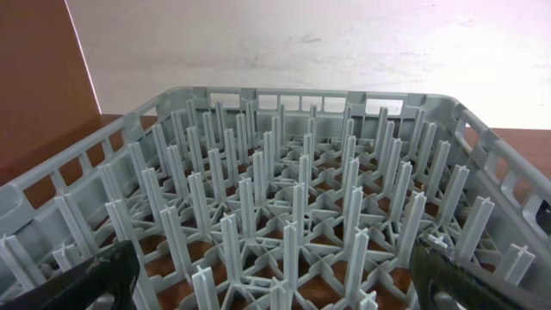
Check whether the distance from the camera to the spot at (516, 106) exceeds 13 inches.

Yes

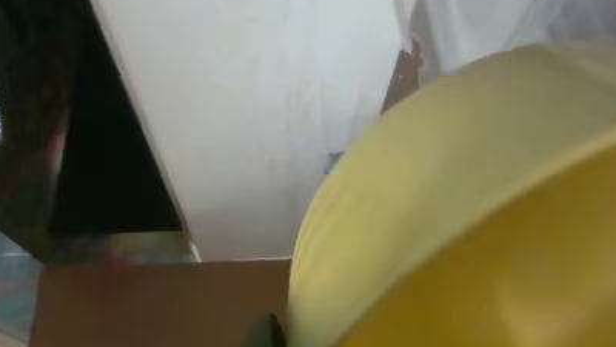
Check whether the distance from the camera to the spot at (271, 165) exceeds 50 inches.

No

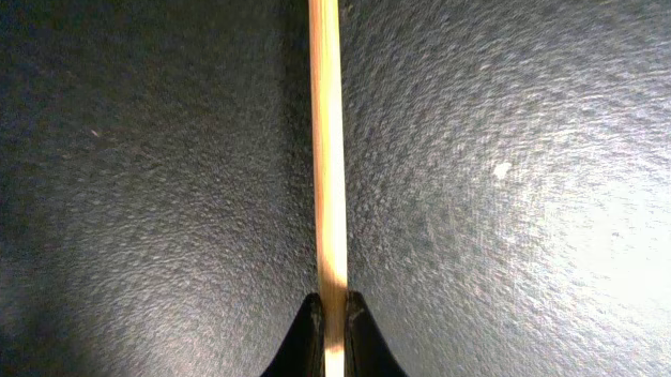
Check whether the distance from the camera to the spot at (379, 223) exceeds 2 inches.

Yes

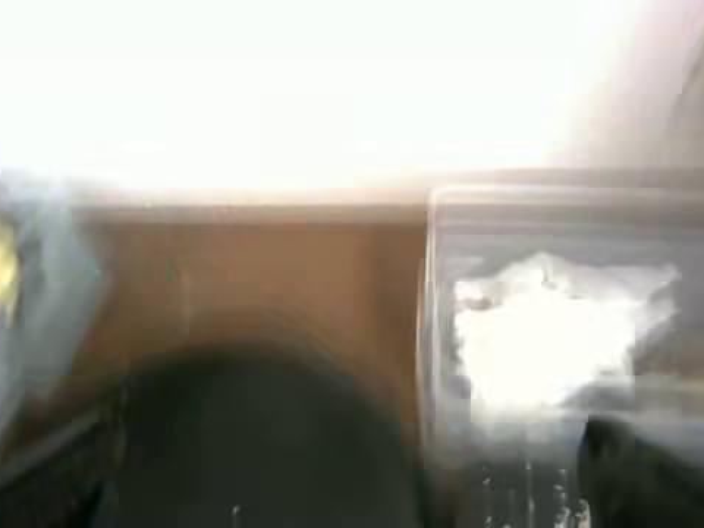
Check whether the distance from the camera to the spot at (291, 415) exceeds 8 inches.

Yes

